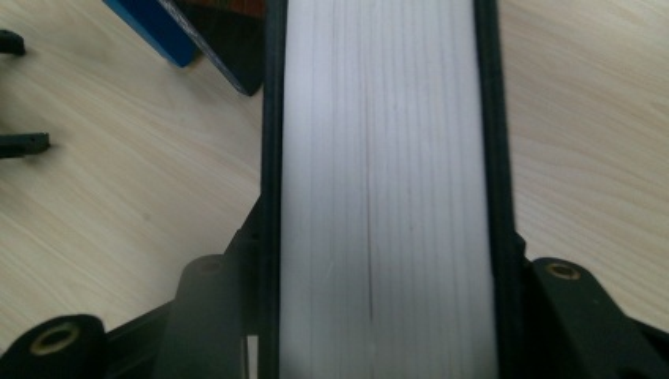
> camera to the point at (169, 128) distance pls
It's roughly 28.7 cm from the lens.
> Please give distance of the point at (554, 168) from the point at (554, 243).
Around 5.6 cm, point to point.
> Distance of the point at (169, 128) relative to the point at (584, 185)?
I get 32.9 cm.
